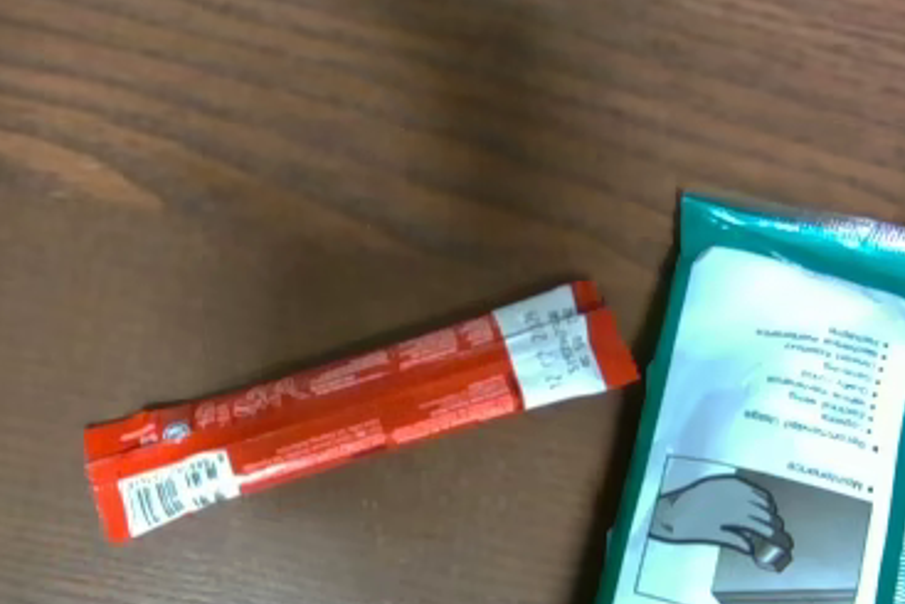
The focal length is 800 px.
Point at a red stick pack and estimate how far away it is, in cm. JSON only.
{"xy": [181, 457], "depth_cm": 22.9}
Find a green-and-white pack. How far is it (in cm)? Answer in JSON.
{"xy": [884, 516], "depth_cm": 19.9}
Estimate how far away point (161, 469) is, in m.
0.229
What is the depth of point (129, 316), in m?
0.238
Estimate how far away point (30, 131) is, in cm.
24.3
